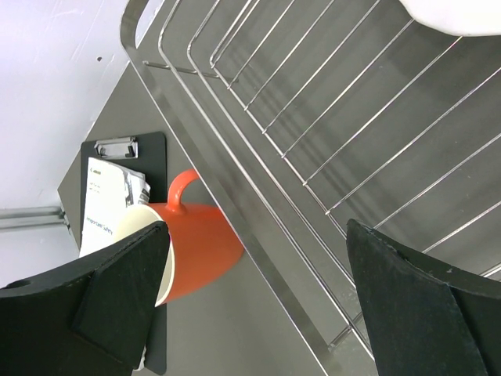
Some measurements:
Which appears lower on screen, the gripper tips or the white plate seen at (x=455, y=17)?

the gripper tips

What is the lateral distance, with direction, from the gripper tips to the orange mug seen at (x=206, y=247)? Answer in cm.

left 4.1 centimeters

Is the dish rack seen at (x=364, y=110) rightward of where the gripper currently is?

yes

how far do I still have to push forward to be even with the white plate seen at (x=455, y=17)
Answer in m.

about 0.080 meters

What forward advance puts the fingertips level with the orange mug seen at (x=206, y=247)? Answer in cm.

about 4.3 centimeters

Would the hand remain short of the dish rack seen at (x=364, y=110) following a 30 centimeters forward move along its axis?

no

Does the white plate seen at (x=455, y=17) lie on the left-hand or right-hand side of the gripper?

right

